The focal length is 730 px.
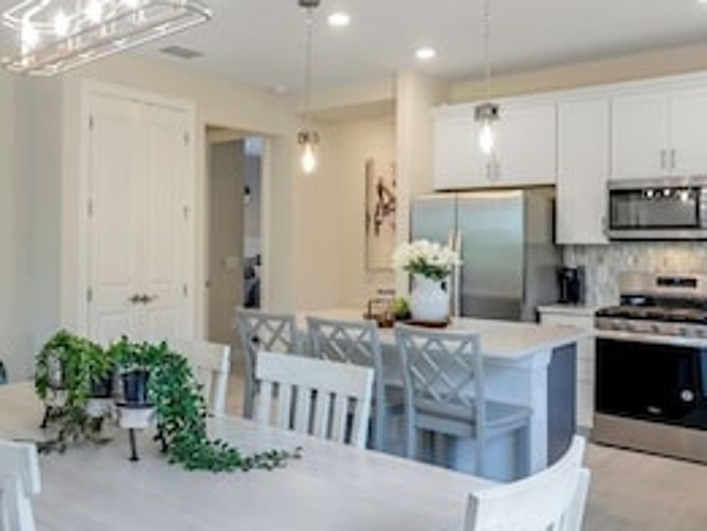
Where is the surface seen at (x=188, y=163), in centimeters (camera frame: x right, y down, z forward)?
(-132, -80, 556)

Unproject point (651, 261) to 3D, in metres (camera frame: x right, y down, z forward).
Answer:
(2.01, -0.04, 5.27)

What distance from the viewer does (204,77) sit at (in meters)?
5.64

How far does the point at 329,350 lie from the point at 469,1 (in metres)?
2.11

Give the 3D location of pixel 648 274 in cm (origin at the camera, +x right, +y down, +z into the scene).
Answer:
(199, 5, 527)

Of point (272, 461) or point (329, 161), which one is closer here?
point (272, 461)

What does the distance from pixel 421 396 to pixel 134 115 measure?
10.3 ft

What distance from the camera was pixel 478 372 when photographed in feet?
9.82

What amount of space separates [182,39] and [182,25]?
2.83 metres

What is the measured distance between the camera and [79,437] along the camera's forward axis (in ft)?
6.74

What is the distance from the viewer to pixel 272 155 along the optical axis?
652 centimetres

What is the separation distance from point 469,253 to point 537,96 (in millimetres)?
1253

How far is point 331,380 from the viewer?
2.27 m

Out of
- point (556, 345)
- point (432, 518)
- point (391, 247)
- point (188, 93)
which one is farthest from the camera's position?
point (391, 247)

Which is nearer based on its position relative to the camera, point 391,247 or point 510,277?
point 510,277

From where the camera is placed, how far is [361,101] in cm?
595

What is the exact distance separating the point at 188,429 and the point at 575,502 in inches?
41.2

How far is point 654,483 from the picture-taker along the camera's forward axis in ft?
13.7

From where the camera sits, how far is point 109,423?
87.1 inches

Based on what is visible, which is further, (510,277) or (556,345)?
(510,277)

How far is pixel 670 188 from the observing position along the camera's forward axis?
16.1 ft

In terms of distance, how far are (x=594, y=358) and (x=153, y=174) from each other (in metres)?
3.33

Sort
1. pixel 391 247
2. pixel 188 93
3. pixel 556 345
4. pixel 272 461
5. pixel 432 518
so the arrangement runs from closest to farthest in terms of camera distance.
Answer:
pixel 432 518 → pixel 272 461 → pixel 556 345 → pixel 188 93 → pixel 391 247
